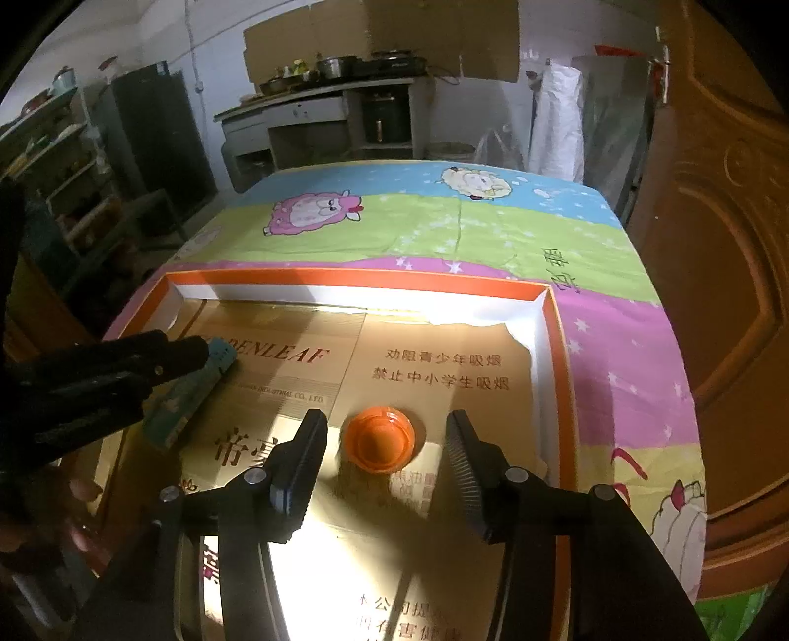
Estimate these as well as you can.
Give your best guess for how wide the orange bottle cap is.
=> Approximately 3.2 cm.
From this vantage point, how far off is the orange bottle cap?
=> Approximately 13.0 cm.
